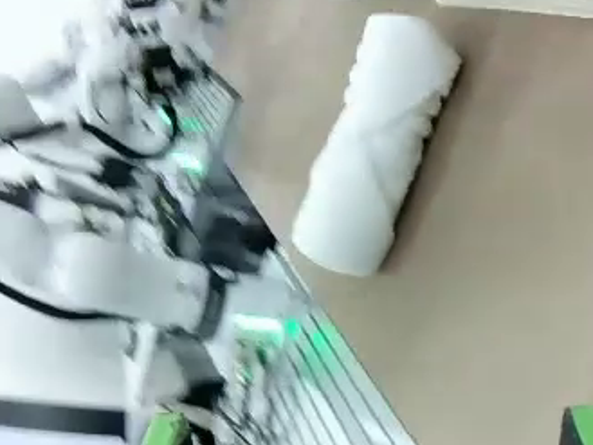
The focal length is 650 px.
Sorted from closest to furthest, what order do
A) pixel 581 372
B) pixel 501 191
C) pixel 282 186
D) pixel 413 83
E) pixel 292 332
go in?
pixel 581 372, pixel 501 191, pixel 413 83, pixel 282 186, pixel 292 332

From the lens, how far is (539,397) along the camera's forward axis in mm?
348

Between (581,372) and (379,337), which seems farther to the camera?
(379,337)

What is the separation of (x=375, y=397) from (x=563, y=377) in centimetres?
46.7

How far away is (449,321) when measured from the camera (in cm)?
45.0

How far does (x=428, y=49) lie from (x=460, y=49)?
67 millimetres

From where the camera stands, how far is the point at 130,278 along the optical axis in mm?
975

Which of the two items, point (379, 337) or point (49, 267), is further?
point (49, 267)

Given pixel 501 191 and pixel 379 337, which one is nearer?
pixel 501 191

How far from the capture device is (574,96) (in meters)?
0.39

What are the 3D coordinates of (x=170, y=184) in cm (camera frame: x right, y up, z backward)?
(-43.8, 13.2, -224.2)

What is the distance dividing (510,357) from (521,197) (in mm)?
107

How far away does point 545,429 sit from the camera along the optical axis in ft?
1.11

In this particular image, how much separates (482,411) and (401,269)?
16.4cm

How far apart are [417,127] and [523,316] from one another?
0.613 feet

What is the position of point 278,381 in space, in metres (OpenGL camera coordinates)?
(-0.033, -0.262, -1.067)

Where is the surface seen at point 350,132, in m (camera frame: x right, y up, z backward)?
(0.042, 0.071, -0.510)

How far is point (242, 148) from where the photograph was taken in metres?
1.09

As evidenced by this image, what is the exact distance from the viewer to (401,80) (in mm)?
491

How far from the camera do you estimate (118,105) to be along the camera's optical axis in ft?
3.71

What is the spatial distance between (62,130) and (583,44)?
98.3cm

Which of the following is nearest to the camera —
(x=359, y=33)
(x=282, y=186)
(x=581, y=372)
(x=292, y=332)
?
(x=581, y=372)

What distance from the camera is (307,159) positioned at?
2.630 feet
